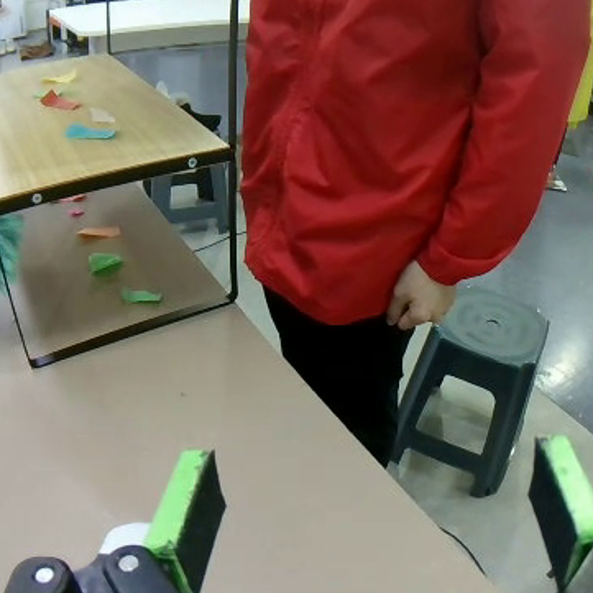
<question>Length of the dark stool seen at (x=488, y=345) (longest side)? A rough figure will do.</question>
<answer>419 mm</answer>
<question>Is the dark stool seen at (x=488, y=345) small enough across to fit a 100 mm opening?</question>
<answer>nope</answer>
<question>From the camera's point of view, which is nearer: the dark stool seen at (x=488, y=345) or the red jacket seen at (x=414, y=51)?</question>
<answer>the red jacket</answer>
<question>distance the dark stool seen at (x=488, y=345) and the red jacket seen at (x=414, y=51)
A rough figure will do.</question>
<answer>860 mm</answer>
